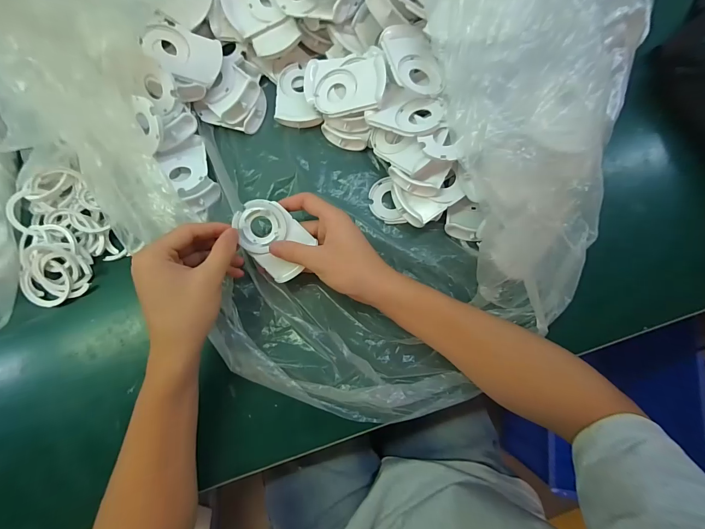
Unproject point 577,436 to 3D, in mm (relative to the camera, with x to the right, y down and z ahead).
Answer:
(194, 149, 278)

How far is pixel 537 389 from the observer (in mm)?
275

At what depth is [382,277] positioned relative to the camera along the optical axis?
28.9 centimetres

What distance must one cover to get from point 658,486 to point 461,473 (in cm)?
26.0

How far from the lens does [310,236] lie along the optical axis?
0.328 m

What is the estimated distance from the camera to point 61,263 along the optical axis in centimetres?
34.6

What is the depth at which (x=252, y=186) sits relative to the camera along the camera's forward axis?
0.381m

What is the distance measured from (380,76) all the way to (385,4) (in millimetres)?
69

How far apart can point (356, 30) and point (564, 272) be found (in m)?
0.347

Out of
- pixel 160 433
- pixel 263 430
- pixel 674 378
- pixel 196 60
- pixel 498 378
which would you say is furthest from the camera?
pixel 674 378

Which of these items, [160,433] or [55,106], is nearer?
[160,433]

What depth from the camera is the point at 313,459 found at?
0.422 metres

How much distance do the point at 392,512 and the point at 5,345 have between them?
0.490 meters

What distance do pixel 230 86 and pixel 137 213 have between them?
0.184 meters

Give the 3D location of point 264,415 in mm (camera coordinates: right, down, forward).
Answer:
(-89, 152, 325)

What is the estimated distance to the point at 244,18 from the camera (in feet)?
1.235

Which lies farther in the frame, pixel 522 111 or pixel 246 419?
pixel 246 419

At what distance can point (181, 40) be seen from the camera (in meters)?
0.362

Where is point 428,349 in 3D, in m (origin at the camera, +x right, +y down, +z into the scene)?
(0.078, 0.086, 0.329)

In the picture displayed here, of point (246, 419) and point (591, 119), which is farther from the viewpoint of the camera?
point (246, 419)

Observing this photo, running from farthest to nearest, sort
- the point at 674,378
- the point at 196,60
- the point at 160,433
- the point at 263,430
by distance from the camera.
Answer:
the point at 674,378
the point at 196,60
the point at 263,430
the point at 160,433

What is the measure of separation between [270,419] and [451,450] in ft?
0.935

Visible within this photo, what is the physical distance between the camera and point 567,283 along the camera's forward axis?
0.304m
